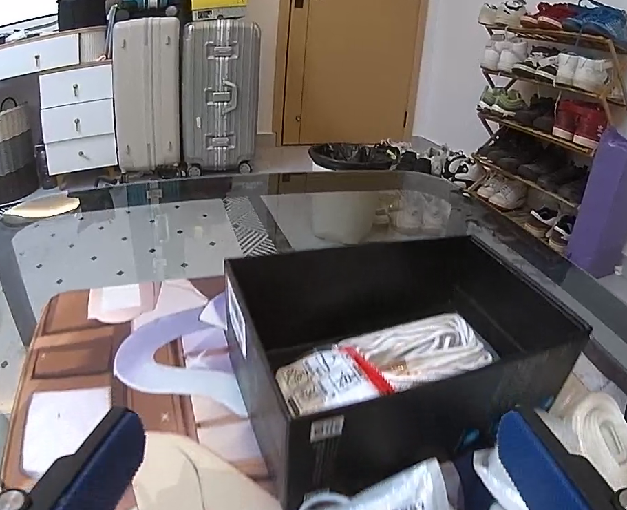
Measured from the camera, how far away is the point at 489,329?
27.3 cm

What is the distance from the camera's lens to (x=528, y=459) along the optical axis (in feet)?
0.269

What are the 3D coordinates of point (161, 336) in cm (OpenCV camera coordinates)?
(-10.7, 5.6, 28.0)

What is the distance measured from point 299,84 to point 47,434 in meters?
2.432

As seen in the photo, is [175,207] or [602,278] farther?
[602,278]

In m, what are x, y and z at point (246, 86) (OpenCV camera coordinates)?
(-0.303, -0.762, 1.786)

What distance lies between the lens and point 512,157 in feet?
5.559

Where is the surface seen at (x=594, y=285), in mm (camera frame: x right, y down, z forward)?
(319, 30, 405)

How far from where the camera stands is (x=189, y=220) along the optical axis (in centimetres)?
47.3

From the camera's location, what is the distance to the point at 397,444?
17.0cm

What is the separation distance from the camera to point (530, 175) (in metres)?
1.580

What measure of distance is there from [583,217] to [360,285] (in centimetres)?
142.3

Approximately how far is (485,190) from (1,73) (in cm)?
229.8

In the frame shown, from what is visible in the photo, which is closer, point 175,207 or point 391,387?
point 391,387

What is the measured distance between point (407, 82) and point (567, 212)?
1.498 meters

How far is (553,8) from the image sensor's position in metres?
1.302

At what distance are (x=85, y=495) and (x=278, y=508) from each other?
13.2 cm

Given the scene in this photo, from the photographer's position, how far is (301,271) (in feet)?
0.823

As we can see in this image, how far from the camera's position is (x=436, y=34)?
2.323 m

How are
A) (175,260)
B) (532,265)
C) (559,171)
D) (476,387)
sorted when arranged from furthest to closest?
(559,171) → (532,265) → (175,260) → (476,387)

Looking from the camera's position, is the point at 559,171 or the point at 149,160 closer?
the point at 559,171

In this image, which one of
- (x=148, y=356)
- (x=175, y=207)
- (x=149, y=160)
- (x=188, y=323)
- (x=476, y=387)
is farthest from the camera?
(x=149, y=160)

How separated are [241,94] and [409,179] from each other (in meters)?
1.361
